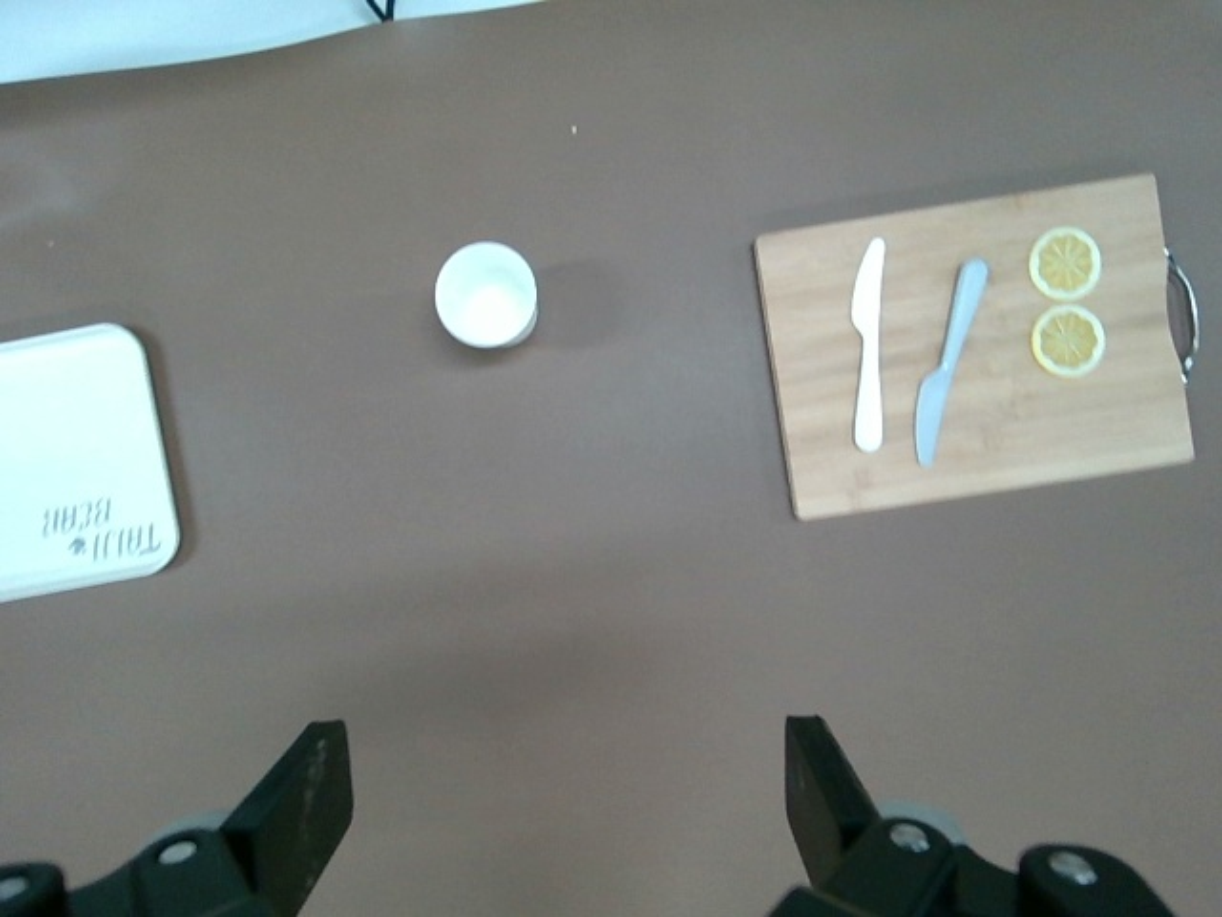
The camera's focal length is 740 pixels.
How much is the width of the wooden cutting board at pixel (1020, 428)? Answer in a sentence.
The wooden cutting board at pixel (1020, 428) is approximately 32.7 centimeters in width.
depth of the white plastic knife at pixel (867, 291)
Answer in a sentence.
In camera coordinates, the white plastic knife at pixel (867, 291) has a depth of 60.7 centimeters.
